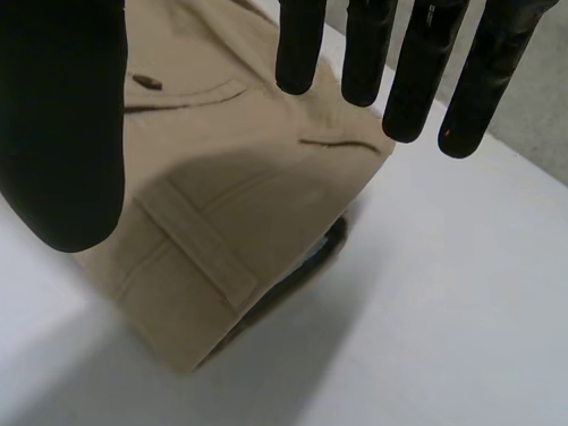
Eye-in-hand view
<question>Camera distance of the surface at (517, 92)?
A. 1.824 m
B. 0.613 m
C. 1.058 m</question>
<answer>B.</answer>
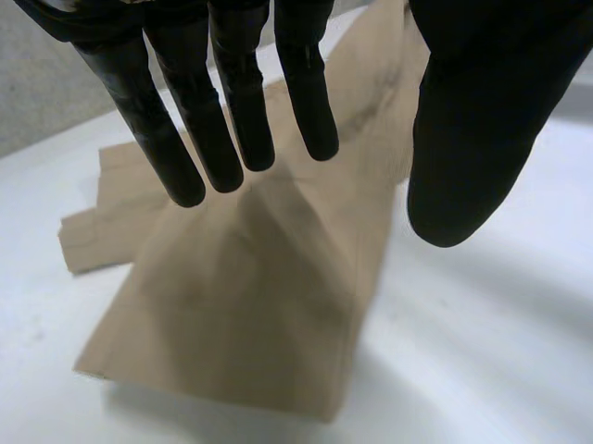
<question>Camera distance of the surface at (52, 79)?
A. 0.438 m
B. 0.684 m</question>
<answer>B.</answer>
